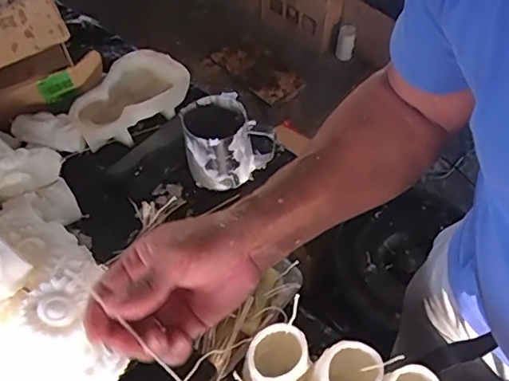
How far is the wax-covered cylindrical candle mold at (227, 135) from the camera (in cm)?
71.0
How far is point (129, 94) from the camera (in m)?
0.766
